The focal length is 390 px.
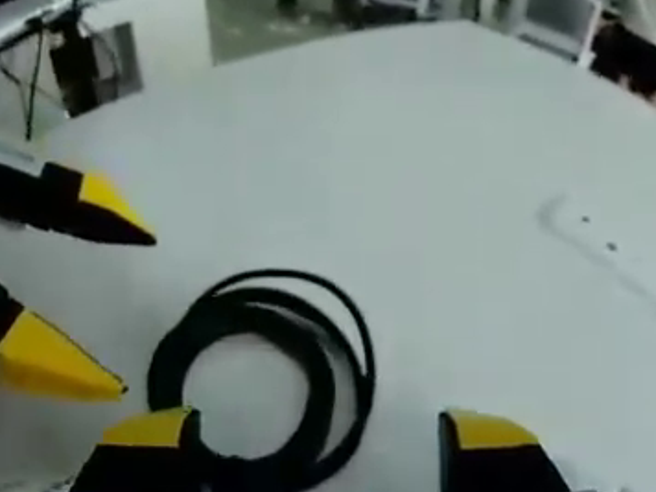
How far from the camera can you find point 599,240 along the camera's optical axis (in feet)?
0.850

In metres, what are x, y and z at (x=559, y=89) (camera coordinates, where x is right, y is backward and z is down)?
(0.371, -0.509, -0.248)

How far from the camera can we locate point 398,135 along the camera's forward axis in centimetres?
35.3

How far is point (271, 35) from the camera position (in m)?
2.982

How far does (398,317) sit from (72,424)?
18.4 centimetres

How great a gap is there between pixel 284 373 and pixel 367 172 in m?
0.181

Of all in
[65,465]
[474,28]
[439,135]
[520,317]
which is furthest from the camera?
[474,28]

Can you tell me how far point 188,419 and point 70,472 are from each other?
0.107 metres

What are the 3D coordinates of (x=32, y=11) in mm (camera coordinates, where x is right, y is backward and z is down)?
(-354, -305, -284)

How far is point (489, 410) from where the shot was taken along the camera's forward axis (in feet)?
0.557

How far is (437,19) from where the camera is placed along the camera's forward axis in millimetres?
2438

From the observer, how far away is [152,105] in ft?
1.312

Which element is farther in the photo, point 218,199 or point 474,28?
point 474,28

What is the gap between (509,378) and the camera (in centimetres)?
18.1

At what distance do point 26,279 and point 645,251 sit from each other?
0.483 metres

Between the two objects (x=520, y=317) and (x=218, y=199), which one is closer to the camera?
(x=520, y=317)

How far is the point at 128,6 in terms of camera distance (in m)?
1.313
